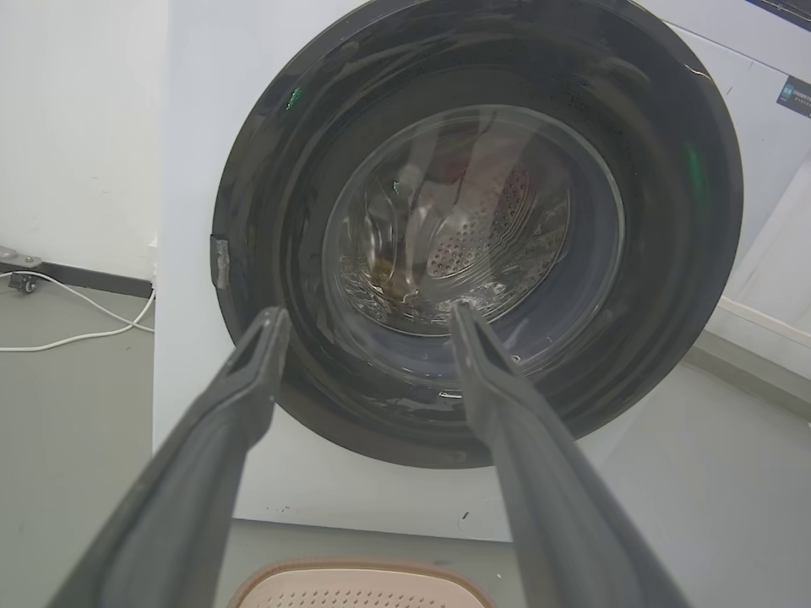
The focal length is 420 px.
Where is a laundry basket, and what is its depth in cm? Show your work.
Pixel: (356, 578)
Edges: (242, 583), (471, 583)
Size in pixels = 471 - 242 = 229 px
Physical size: about 25.3 cm
Depth = focal length * physical size / size in pixels = 420 * 25.3 / 229 = 46.4 cm
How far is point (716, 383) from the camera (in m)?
1.315
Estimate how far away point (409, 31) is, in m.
0.304
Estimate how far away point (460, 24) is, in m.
0.305
